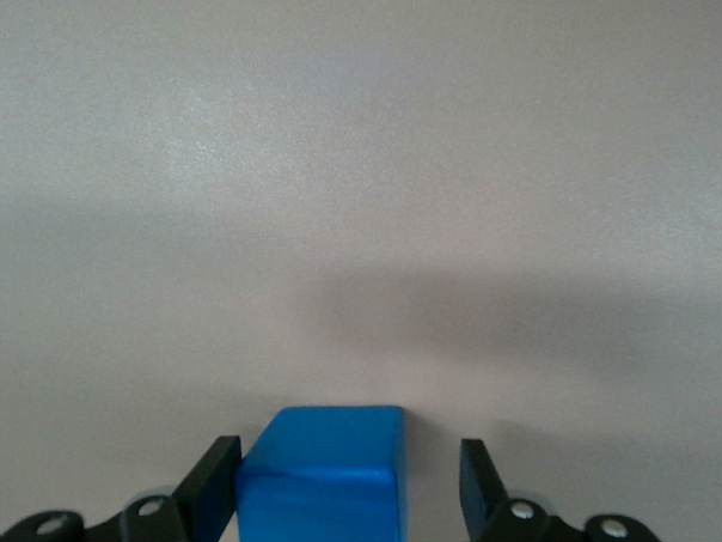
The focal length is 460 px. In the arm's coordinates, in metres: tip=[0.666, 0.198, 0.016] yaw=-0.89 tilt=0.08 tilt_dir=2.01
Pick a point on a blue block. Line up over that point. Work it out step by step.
Blue block: pixel (323, 486)
Going straight down, the gripper lands at: (355, 457)
Gap right in the picture ≈ -0.005 m
Gap up in the picture ≈ 0.004 m
Picture right, in the arm's axes = (cos(yaw), sin(yaw)) = (cos(-0.89), sin(-0.89)) = (0.629, -0.777)
Picture up, in the arm's axes = (-sin(yaw), cos(yaw)) = (0.777, 0.629)
Move = gap right · picture right + gap up · picture up = -0.005 · (0.629, -0.777) + 0.004 · (0.777, 0.629) = (0.000, 0.006) m
New position = tip + move = (0.666, 0.198) + (0.000, 0.006) = (0.666, 0.204) m
Length of the move = √(0.000² + 0.006²) = 0.006 m
Lined up before the move (within 0.02 m)? 0.006 < 0.02, so yes
